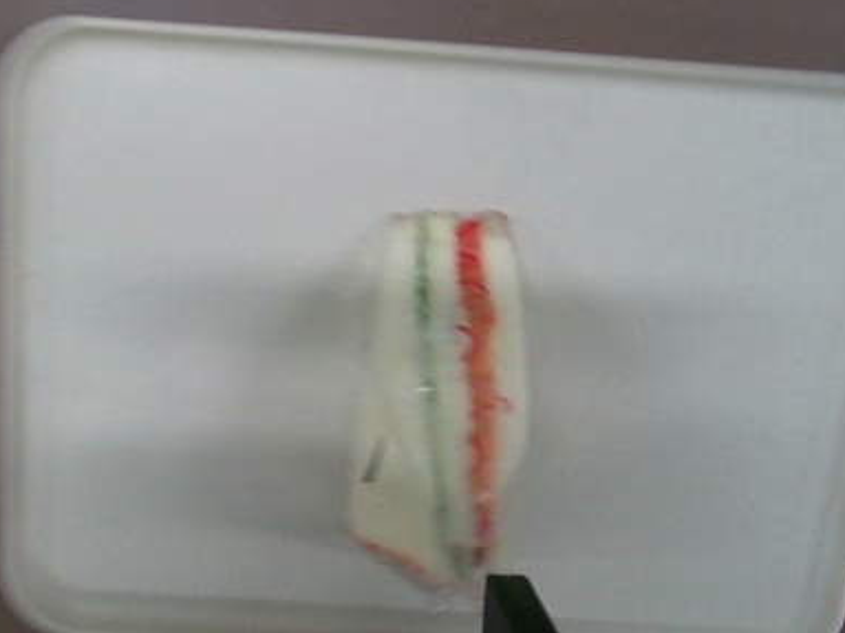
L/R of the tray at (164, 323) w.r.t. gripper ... left
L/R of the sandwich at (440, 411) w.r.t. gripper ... right
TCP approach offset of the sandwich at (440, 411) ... 16.1 cm
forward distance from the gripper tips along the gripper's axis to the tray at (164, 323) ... 20.1 cm
